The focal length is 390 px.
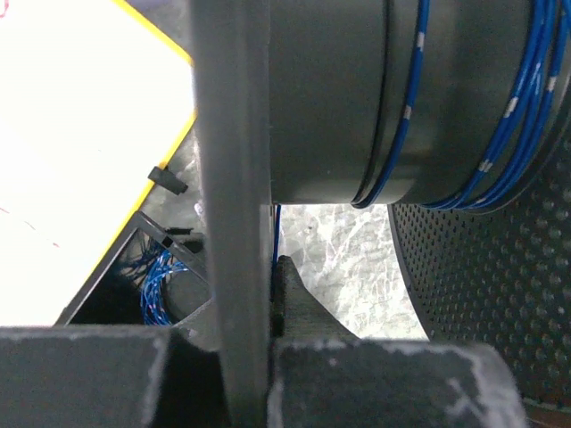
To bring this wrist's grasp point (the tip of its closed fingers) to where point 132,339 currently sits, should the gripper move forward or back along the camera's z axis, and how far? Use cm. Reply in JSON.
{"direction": "back", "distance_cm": 11.8}

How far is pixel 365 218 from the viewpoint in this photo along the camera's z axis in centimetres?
34.0

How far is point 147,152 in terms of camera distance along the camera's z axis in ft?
1.09

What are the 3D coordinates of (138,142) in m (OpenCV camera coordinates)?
(-0.123, -0.060, 0.325)

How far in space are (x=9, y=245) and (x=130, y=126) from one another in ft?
0.43

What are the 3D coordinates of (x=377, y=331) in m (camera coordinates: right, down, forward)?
(0.081, 0.102, 0.334)

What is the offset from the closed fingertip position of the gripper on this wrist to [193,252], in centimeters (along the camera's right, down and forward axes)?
(-6.8, 1.2, 15.2)

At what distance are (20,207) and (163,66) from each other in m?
0.15

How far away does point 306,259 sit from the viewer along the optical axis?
34.6 cm

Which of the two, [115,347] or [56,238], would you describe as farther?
[56,238]

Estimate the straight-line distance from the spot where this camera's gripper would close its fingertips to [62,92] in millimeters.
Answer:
225

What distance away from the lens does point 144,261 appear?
341 millimetres

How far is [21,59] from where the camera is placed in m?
0.25

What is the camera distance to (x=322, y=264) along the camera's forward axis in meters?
0.34

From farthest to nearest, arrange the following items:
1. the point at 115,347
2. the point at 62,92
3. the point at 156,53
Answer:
the point at 156,53 → the point at 62,92 → the point at 115,347

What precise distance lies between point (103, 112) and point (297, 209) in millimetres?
176

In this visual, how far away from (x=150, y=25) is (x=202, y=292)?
8.95 inches

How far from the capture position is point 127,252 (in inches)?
11.76

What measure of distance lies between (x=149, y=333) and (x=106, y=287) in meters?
0.31

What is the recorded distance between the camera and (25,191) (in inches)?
11.35

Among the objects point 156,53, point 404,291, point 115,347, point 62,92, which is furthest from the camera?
point 404,291

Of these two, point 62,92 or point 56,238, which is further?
point 56,238

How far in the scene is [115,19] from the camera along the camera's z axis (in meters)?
0.27

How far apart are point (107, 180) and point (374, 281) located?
0.798 feet

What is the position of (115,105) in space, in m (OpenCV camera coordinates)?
(-0.132, -0.084, 0.300)

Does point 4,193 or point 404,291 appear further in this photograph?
point 404,291

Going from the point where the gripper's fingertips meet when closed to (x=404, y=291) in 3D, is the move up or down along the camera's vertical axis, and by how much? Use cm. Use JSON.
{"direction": "down", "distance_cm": 4.9}
